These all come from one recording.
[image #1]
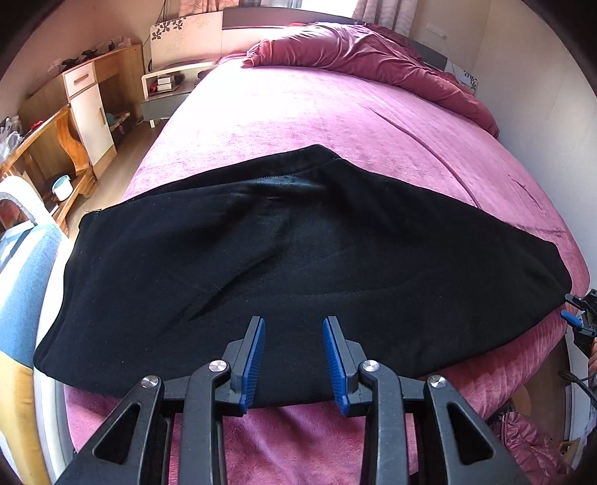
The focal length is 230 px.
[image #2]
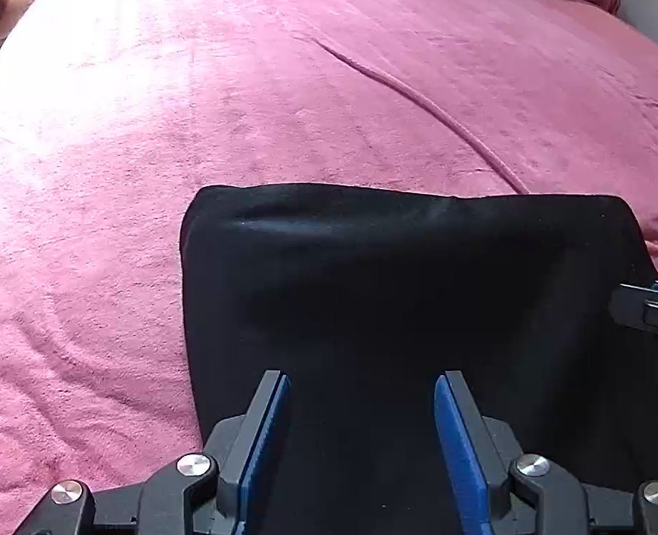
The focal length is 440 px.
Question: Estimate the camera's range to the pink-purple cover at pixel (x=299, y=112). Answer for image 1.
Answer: approx. 38.0 centimetres

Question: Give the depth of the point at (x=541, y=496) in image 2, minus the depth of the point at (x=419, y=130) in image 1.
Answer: -37.0 centimetres

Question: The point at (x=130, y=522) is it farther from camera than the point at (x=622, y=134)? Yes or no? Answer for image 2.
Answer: no

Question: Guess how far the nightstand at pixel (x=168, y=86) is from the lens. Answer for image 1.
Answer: approx. 104.0 centimetres

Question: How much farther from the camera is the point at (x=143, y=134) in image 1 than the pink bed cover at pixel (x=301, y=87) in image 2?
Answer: 78.7 centimetres

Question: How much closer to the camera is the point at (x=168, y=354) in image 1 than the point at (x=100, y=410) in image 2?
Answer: 8.0 centimetres

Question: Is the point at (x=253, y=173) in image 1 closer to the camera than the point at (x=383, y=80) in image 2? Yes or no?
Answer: yes

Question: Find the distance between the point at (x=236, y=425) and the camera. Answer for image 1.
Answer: approx. 12.8 centimetres

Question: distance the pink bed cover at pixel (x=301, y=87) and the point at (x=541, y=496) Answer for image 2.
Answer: approx. 40.8 centimetres

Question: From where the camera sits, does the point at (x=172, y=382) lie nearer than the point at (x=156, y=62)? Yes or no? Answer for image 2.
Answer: yes

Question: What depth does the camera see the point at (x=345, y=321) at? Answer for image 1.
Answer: approx. 15.9 centimetres

